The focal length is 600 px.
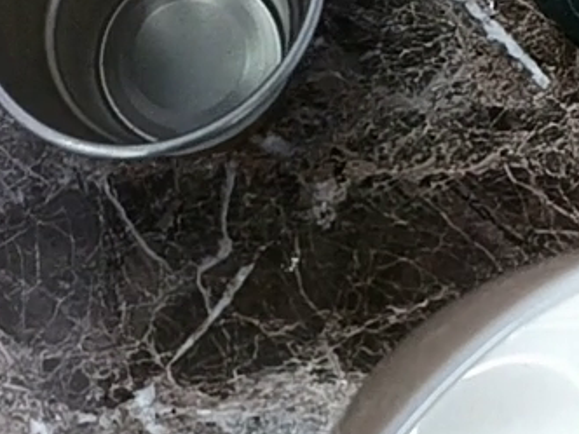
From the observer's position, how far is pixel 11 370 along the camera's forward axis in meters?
0.196

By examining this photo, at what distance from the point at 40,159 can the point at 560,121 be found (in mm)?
183

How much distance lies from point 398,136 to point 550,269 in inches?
4.87

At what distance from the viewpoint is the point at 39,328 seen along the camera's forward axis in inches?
7.70

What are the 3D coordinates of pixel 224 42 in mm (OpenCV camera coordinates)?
(-22, -58, 193)

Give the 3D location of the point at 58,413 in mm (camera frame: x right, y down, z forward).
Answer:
(-83, 71, 197)

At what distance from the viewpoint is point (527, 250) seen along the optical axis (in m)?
0.198

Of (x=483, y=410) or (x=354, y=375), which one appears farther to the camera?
(x=354, y=375)

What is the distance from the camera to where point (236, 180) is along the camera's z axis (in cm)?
19.5

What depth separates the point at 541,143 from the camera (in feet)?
0.646

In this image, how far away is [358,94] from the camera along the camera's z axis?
0.195 m

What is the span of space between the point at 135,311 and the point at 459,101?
13.1 cm

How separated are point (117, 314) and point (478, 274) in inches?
4.87

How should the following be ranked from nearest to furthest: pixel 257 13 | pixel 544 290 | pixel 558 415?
pixel 544 290 → pixel 558 415 → pixel 257 13

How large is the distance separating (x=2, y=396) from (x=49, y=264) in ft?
0.180

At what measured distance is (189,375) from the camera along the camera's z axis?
0.648 ft

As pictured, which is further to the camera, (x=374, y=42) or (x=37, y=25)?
(x=374, y=42)

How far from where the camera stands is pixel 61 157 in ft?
0.635

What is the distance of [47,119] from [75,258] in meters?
0.087

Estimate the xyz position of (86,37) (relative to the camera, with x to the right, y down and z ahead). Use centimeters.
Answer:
(-6.5, -5.7, 17.8)

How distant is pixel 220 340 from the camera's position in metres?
0.197

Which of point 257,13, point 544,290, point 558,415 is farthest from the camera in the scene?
point 257,13

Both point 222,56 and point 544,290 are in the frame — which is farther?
point 222,56
